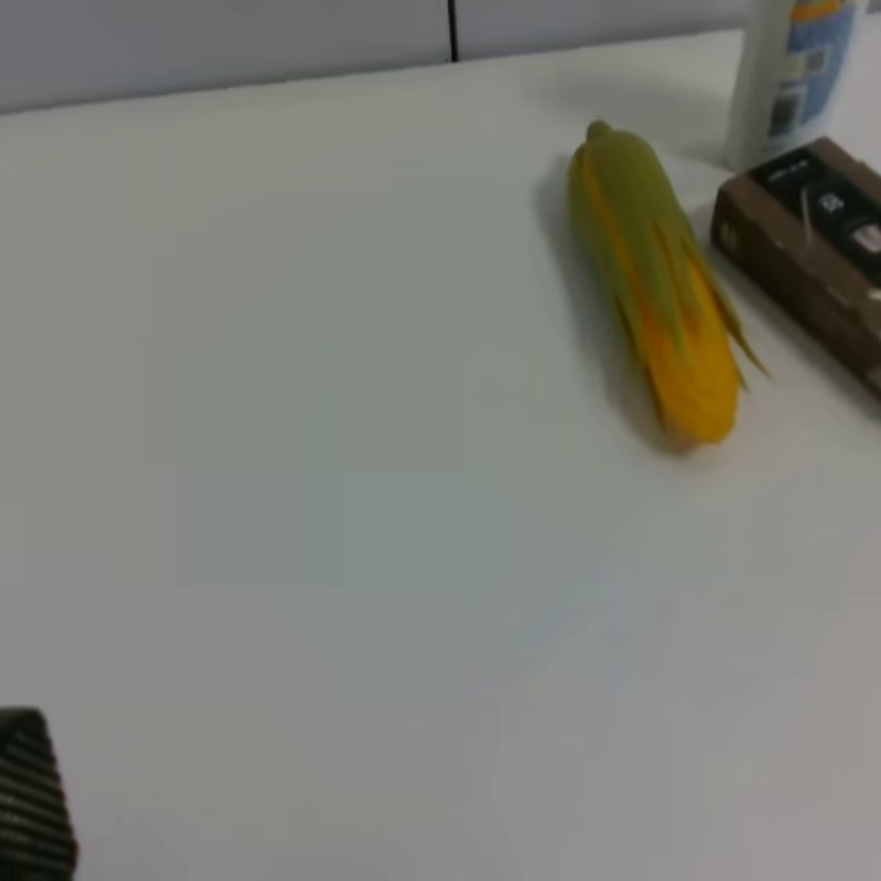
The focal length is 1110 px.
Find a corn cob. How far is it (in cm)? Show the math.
Location: (656, 278)
Edge pixels: (611, 302), (705, 260)
Apparent span = √((705 - 611)² + (302 - 260)²) = 103 px
Real span ≈ 5.1 cm
Distance = focal length × real span / apparent span = 1110 × 5.1 / 103 = 55.0 cm
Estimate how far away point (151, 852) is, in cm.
41.7
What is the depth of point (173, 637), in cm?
46.8
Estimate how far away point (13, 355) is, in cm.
55.7
